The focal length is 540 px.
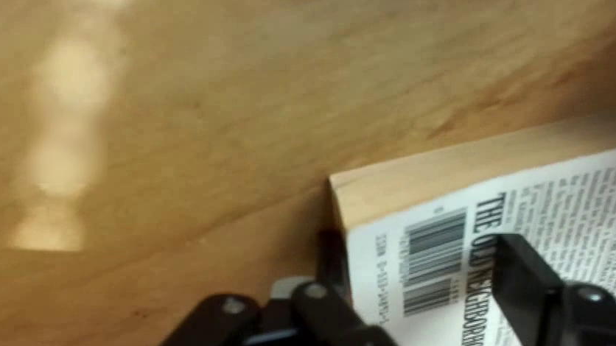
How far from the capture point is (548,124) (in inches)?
6.39

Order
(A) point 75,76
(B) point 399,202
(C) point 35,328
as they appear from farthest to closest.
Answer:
(C) point 35,328, (B) point 399,202, (A) point 75,76

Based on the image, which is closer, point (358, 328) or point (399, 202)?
point (358, 328)

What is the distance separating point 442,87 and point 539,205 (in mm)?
44

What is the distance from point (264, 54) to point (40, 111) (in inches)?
2.09

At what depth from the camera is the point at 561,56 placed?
0.148 meters

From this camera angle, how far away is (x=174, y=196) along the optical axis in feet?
0.491

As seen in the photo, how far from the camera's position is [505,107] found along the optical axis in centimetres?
15.6

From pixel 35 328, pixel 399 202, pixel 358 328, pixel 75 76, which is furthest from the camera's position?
pixel 35 328

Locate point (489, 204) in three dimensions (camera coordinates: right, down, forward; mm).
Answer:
(51, 9, 149)

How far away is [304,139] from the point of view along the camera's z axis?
0.147 metres

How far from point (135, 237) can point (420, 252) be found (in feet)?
0.269

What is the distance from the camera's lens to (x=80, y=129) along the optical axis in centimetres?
13.1

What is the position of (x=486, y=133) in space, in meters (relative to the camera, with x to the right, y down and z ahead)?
(0.053, -0.012, 0.160)

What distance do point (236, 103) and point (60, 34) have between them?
1.61 inches

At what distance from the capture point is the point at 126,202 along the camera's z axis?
0.483ft

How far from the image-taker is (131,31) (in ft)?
0.393

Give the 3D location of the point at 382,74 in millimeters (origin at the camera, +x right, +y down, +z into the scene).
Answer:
(19, -25, 140)

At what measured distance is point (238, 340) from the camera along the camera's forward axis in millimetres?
106

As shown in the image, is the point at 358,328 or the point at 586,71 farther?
the point at 586,71

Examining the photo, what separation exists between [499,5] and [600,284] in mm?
106

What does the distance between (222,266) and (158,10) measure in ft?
0.271

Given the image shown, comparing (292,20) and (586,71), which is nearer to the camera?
(292,20)
